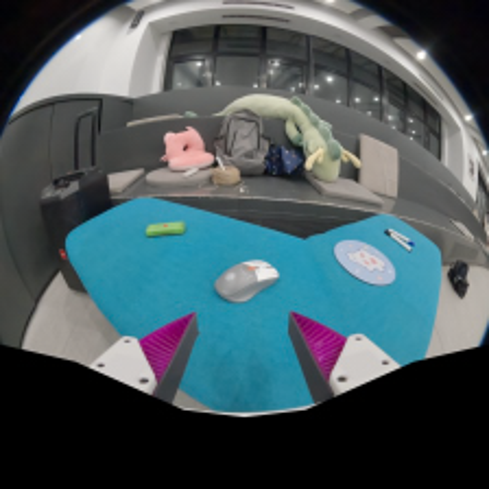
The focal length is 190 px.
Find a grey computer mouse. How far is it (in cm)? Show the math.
Location: (241, 282)
Edge pixels: (236, 266), (255, 293)
Apparent span = √((255 - 236)² + (293 - 266)²) = 33 px
Physical span ≈ 5.8 cm
Depth = focal length · physical span / apparent span = 190 · 5.8 / 33 = 33.4 cm
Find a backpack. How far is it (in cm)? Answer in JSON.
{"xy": [241, 142], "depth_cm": 103.9}
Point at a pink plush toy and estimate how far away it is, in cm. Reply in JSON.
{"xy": [186, 149], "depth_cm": 111.9}
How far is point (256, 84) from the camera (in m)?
2.016
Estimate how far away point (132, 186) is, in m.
0.937
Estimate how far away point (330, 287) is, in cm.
36.1
